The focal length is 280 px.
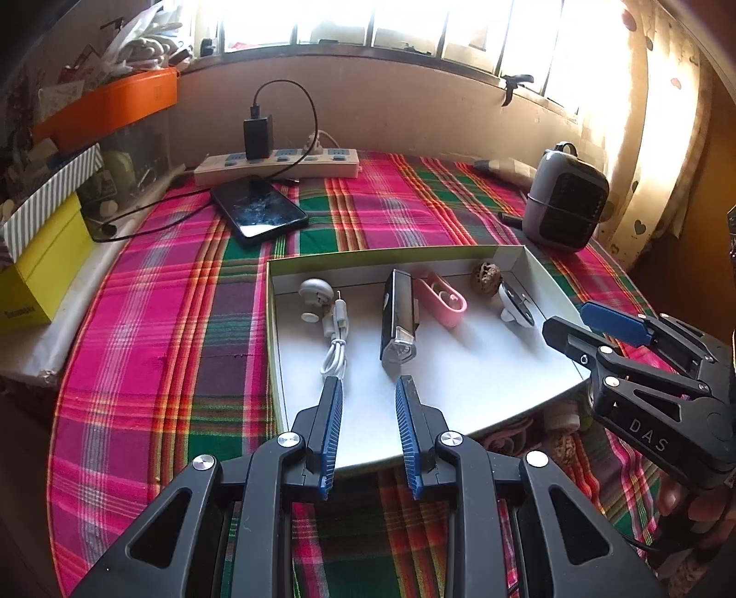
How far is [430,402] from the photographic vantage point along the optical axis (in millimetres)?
171

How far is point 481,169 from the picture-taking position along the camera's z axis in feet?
1.556

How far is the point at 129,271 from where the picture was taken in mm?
216

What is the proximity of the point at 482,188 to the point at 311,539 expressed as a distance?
1.697 ft

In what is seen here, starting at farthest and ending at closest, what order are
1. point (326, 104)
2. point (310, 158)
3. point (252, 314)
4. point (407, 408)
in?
1. point (326, 104)
2. point (310, 158)
3. point (252, 314)
4. point (407, 408)

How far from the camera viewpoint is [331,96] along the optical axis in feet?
1.351

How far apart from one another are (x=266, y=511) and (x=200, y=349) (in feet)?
0.528

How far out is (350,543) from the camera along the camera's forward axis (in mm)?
112

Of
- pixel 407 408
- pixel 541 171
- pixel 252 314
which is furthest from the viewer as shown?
pixel 541 171

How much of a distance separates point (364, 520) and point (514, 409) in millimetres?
123

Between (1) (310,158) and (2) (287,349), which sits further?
(1) (310,158)

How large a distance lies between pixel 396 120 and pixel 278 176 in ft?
0.919

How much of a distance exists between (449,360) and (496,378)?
1.52 inches

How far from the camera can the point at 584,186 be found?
0.817 ft

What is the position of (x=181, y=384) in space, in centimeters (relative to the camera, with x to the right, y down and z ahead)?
(-12.6, 4.8, 15.8)

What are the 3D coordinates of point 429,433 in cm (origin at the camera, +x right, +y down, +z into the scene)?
(2.0, 3.8, 8.3)

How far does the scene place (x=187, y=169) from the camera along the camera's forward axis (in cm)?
41.6

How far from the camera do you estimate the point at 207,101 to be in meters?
0.350

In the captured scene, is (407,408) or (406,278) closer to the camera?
(407,408)

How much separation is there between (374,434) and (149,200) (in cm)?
45.7

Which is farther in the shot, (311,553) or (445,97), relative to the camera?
(445,97)

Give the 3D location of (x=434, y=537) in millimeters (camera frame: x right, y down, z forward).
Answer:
(36, 123, 116)

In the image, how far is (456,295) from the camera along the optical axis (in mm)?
213
